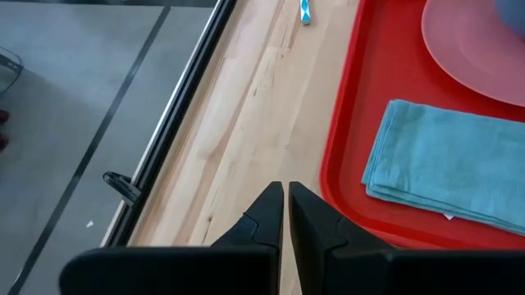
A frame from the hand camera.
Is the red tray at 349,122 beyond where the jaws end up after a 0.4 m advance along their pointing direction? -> no
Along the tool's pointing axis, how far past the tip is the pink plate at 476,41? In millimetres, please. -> about 267 mm
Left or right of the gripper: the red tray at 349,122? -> right
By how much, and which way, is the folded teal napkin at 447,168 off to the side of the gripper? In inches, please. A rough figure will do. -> right by 7 in
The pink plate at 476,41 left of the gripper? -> no
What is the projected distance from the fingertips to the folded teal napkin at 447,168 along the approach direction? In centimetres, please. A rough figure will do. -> about 17 cm
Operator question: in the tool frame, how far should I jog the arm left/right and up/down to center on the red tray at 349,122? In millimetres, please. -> right by 99 mm, then down by 29 mm
